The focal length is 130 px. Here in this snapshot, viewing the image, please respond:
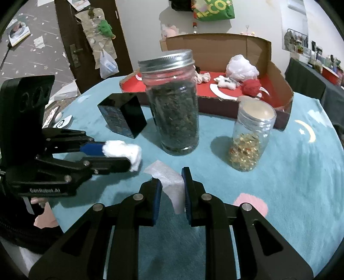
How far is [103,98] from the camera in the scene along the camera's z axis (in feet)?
1.32

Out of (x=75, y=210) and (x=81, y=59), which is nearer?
(x=75, y=210)

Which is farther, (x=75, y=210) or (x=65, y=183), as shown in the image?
(x=75, y=210)

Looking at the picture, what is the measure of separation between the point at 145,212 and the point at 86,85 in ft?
4.67

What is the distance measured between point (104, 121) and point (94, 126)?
27 millimetres

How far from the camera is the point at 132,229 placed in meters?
0.05

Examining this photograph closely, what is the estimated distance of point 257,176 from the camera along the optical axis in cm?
13.2

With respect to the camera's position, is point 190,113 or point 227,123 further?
point 227,123

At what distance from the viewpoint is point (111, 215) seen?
0.06m

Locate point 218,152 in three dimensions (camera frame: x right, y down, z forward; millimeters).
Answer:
(64, 20, 171)

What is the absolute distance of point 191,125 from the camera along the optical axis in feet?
0.50

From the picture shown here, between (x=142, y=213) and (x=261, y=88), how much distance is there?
12.31 inches

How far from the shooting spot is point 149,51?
130.7 cm

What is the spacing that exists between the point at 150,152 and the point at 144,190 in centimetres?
10.6

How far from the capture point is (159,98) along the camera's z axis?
12.6cm

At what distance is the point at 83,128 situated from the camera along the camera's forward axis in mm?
282

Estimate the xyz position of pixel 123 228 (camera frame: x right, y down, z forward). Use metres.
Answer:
(-0.023, 0.044, 0.051)
